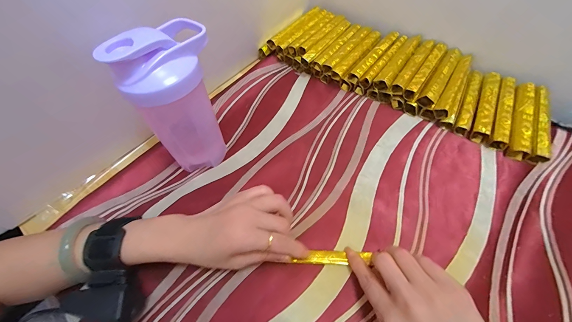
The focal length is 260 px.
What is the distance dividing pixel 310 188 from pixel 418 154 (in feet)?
0.52

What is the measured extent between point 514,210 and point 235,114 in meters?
0.40

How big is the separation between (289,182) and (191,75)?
6.85 inches

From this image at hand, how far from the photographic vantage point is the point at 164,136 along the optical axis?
351 millimetres

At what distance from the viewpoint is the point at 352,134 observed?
389 millimetres

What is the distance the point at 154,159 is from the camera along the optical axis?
376 mm

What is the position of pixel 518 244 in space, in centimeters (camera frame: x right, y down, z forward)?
(26.4, 9.5, 29.5)

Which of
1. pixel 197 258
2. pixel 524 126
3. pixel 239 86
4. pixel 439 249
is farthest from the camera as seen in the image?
pixel 239 86

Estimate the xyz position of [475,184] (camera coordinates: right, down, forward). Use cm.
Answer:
(23.9, 2.9, 32.8)

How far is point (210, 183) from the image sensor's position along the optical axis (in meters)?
0.36

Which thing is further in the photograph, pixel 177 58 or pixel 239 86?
pixel 239 86

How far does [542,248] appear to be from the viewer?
285 millimetres

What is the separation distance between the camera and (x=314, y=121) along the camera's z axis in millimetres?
410

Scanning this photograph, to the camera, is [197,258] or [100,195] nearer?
[197,258]

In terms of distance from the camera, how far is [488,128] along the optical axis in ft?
1.15

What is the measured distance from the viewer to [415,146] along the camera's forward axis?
366 mm

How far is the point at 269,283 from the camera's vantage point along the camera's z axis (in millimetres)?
273

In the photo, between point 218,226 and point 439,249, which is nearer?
point 218,226

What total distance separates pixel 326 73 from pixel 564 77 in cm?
37.9

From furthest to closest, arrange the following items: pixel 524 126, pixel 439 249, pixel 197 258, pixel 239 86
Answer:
pixel 239 86
pixel 524 126
pixel 439 249
pixel 197 258

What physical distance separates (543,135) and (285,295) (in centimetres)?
38.3

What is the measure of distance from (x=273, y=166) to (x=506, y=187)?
0.30 meters

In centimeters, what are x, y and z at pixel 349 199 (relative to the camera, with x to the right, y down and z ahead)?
(7.9, 4.8, 32.3)
